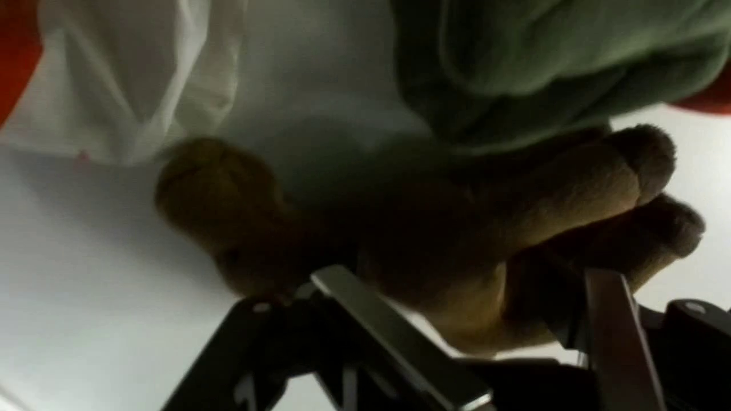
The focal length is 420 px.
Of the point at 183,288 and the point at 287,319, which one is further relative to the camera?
the point at 183,288

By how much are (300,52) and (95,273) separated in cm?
15.7

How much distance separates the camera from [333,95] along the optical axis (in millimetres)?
182

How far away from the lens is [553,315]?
14.4cm

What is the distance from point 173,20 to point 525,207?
0.442 ft

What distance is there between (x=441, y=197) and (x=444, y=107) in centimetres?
3.6

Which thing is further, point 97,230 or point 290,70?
point 97,230

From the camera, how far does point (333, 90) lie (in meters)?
0.182

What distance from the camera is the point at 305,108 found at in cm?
18.4

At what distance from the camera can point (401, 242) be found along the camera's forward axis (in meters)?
0.160

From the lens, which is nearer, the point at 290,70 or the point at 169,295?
the point at 290,70

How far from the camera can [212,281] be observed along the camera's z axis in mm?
225

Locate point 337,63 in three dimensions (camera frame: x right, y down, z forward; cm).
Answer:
(-1.3, -6.1, 17.6)

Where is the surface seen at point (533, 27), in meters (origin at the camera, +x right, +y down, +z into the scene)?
(0.043, -0.047, 0.108)

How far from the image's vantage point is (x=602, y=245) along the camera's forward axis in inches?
6.51

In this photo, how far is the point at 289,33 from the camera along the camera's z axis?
0.556 ft

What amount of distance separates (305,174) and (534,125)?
105 millimetres

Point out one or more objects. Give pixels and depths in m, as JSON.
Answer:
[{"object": "brown plush animal", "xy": [217, 193], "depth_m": 0.166}]
